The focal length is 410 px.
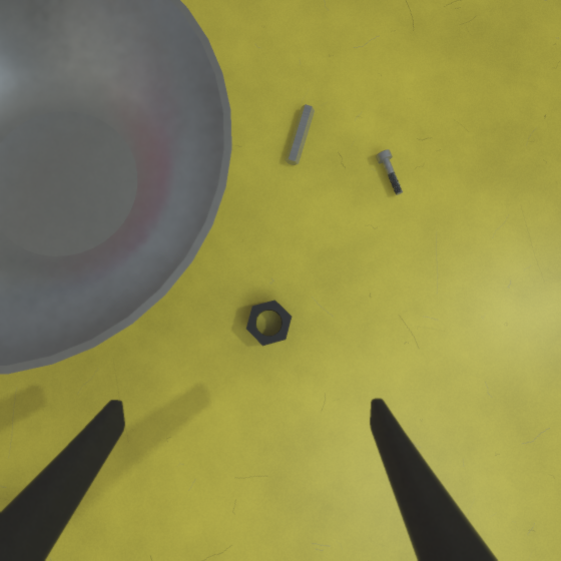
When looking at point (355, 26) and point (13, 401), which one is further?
point (355, 26)

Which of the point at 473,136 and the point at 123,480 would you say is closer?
the point at 123,480

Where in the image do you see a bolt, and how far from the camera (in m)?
[389,169], 0.206 m

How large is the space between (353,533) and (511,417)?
9.4cm

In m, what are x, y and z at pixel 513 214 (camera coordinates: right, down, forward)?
(0.120, -0.034, 0.211)

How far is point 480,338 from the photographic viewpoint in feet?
0.666

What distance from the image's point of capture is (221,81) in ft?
0.522

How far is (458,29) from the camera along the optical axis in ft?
0.732

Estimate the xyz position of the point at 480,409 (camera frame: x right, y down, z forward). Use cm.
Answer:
(9.7, 6.2, 19.9)

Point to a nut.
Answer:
(268,307)

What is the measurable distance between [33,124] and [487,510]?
29.0 cm

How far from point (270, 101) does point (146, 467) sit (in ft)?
0.628

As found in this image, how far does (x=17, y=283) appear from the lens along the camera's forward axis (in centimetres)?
19.1

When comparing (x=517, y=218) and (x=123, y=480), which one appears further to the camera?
(x=517, y=218)

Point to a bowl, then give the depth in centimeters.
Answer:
(101, 166), 20.4 centimeters

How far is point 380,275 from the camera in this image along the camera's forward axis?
0.206 metres

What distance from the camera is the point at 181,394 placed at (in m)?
0.196

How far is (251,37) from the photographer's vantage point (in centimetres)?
21.9

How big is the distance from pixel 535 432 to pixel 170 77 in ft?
0.788

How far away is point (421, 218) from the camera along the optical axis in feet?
0.688
